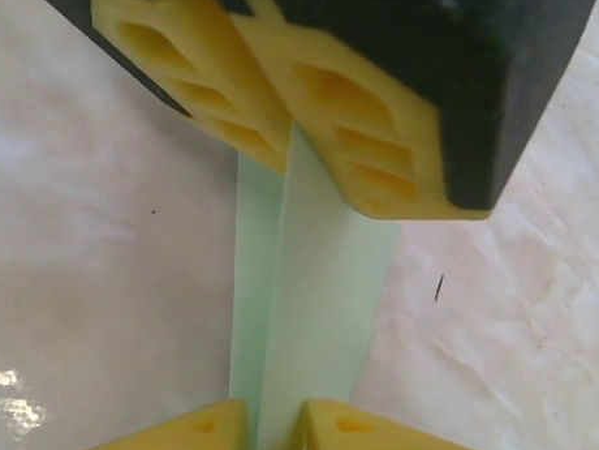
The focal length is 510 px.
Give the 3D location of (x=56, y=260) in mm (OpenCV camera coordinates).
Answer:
(-53, 8, 109)

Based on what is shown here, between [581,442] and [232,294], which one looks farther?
[581,442]

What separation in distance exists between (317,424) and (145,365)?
0.05 meters

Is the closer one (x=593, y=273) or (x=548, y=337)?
(x=548, y=337)

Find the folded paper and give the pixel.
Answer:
(309, 290)

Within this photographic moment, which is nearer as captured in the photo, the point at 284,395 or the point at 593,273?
the point at 284,395

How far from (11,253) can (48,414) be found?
0.03 meters

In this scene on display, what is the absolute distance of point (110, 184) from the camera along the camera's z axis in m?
0.12

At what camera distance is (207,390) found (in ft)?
0.37

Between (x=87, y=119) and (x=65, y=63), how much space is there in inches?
0.69

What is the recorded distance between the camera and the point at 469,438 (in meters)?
0.14

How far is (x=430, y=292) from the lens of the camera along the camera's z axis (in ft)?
0.50

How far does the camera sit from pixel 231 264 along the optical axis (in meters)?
0.13

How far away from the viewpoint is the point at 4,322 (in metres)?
0.10

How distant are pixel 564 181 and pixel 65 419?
19.2cm

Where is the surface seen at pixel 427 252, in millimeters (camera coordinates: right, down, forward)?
(39, 8, 158)

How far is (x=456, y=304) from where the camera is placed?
15.4 cm

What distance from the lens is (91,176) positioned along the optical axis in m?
0.12
